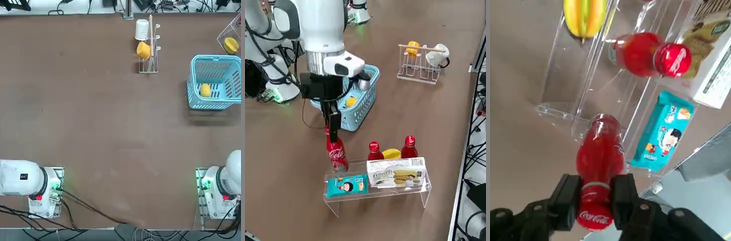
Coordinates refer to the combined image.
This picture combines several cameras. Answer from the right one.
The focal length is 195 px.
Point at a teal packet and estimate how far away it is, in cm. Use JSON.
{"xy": [662, 133], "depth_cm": 27.1}
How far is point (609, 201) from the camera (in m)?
0.12
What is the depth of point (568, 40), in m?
0.37
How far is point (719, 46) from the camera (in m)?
0.18
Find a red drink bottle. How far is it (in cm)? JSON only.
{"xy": [600, 153], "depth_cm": 15.5}
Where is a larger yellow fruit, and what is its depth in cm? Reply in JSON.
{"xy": [584, 15], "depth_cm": 30.7}
